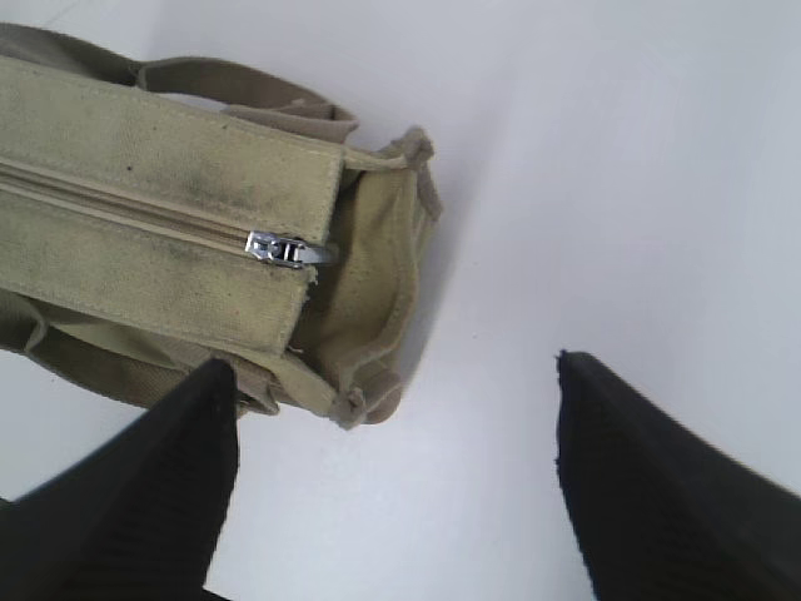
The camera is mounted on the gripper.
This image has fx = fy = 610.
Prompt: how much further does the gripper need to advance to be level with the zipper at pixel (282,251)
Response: Roughly 124 millimeters

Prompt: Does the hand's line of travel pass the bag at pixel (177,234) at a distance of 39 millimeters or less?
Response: No

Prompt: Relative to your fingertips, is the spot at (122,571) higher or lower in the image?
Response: Lower

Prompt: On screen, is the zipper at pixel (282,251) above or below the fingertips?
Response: Above

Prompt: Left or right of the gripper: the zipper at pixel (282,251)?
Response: Left

